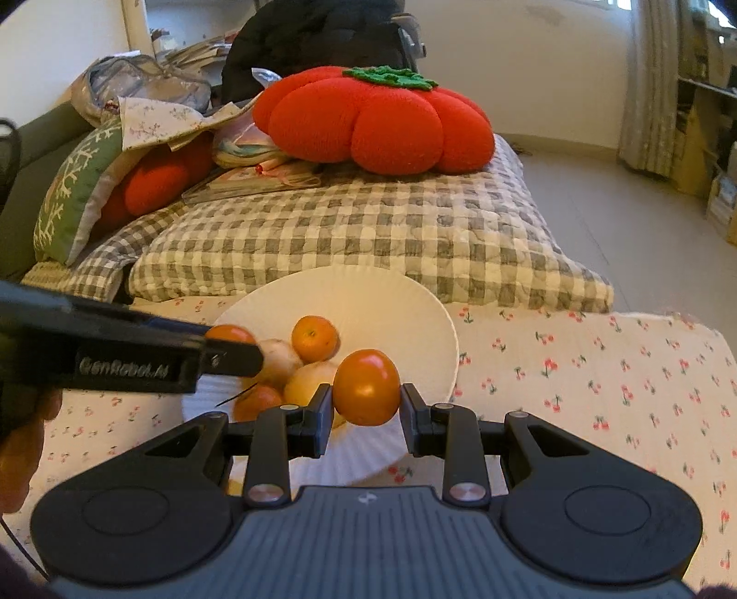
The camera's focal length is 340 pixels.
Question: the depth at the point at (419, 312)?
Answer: approximately 26.6 centimeters

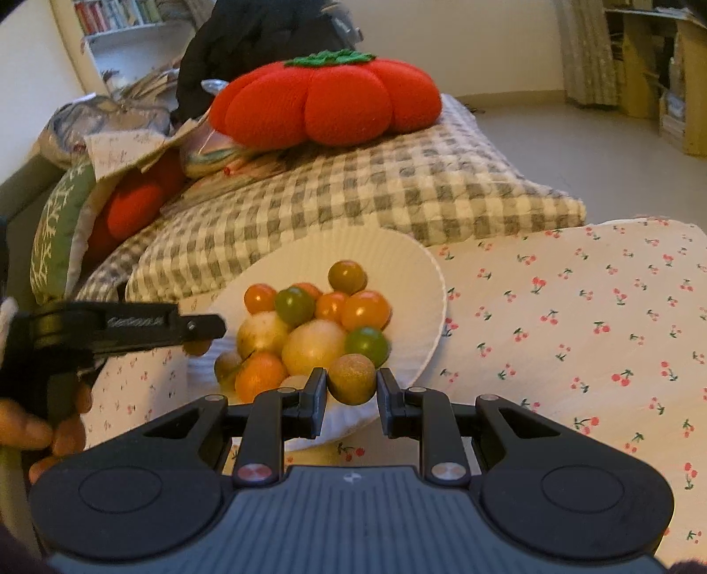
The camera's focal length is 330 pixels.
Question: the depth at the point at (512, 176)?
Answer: approximately 29.1 centimeters

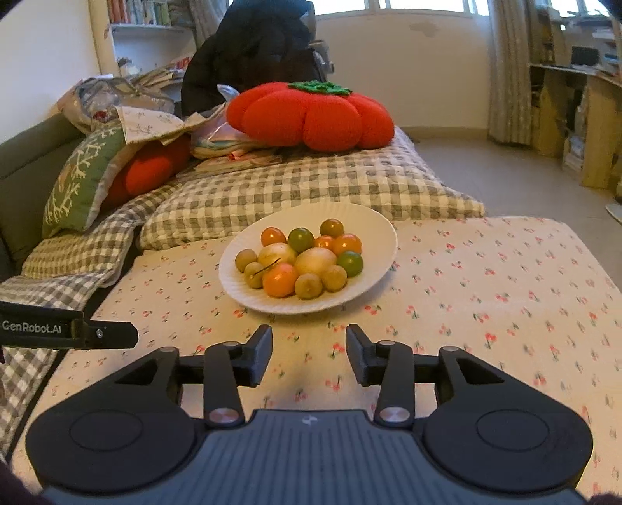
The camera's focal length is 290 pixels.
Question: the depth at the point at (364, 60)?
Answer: approximately 178.5 centimeters

